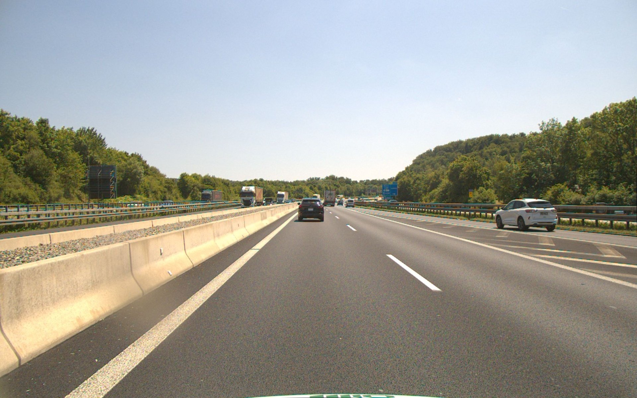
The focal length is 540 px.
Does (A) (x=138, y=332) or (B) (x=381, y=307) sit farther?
(B) (x=381, y=307)

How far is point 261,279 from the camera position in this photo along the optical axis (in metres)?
10.0

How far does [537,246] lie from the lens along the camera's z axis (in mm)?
17843

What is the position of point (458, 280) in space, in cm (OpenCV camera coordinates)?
(255, 153, 1010)

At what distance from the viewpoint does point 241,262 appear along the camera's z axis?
1281cm

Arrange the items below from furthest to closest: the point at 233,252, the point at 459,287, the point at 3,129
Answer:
1. the point at 3,129
2. the point at 233,252
3. the point at 459,287

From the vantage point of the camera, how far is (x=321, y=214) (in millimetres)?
35697

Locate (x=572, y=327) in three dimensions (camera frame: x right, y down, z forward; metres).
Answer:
(3.01, 1.52, 6.48)

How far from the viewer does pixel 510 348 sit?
5.43 metres

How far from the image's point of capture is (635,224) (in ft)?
89.1

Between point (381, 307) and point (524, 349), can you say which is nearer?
point (524, 349)

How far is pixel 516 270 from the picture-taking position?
1183 centimetres

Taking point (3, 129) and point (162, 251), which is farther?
point (3, 129)

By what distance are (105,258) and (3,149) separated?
267 ft

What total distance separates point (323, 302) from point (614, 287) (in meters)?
5.42

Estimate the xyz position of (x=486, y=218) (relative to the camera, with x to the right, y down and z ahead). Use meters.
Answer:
(12.99, 1.69, 42.74)

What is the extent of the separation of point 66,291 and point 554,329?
225 inches

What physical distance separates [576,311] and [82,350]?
20.7 ft

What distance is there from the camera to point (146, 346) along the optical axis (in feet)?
17.9

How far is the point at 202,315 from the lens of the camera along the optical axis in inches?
274

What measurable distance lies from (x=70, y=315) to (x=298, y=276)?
5127 mm

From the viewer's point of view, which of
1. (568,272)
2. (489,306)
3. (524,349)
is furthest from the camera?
(568,272)

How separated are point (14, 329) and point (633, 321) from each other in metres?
7.10
